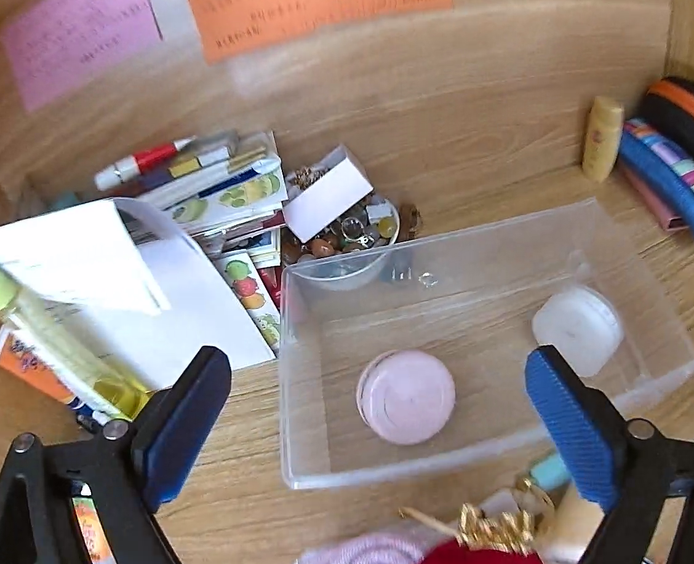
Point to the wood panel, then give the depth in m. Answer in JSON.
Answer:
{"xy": [355, 51], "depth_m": 0.270}

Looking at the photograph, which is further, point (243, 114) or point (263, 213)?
point (243, 114)

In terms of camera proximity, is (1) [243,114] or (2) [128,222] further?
(1) [243,114]

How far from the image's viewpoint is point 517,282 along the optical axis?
314mm

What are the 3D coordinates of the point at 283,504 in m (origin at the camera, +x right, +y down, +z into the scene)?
(-0.050, 0.165, 0.243)

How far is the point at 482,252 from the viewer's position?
0.288m

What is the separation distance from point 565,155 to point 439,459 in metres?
0.389

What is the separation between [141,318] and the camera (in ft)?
0.865

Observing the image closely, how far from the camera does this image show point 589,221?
0.262m

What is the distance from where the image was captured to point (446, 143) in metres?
0.351

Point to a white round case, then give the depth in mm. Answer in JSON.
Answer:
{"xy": [579, 331], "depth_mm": 221}

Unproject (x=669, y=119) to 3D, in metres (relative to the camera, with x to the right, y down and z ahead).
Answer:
(0.359, -0.173, 0.277)

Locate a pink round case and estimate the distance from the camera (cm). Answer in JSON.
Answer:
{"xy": [407, 398], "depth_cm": 22.8}

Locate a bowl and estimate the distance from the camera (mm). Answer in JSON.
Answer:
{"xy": [373, 235], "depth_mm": 315}

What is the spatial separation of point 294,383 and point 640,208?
15.95 inches

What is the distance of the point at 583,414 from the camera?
2.87 inches

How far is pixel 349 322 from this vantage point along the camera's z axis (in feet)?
1.089

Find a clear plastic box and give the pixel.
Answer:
(492, 360)

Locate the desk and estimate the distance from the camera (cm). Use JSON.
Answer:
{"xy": [502, 155], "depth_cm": 37.3}

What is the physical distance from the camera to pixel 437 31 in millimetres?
265

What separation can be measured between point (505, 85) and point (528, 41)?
53 mm

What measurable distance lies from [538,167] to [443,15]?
22.2 centimetres

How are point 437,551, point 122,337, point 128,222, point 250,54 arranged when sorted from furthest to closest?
point 122,337, point 250,54, point 128,222, point 437,551
